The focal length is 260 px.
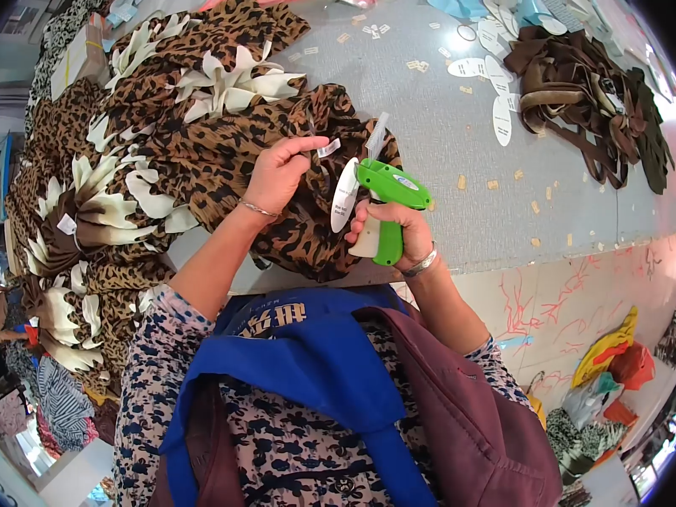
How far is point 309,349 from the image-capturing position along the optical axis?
0.747ft

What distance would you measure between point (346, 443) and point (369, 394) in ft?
0.135

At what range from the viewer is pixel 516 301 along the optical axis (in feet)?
3.863

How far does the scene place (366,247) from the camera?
0.325 meters

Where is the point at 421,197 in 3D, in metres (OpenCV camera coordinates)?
(0.107, -0.071, 0.316)

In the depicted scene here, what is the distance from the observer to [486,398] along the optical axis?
154 millimetres

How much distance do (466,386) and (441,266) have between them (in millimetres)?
192

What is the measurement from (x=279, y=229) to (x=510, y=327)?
4.678 ft

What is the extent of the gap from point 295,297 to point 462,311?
0.768 feet

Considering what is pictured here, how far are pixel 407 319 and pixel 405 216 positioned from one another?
0.129m

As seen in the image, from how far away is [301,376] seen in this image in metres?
0.181

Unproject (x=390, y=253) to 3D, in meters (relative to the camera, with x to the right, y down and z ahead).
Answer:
(0.066, 0.000, 0.323)

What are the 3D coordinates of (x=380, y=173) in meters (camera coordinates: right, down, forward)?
(0.053, -0.098, 0.309)

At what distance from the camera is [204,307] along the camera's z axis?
26.6 centimetres

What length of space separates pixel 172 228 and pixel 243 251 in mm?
210

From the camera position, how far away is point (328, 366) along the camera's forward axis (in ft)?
0.658

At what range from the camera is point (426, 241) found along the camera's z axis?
1.058ft

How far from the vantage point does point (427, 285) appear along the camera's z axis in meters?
0.337
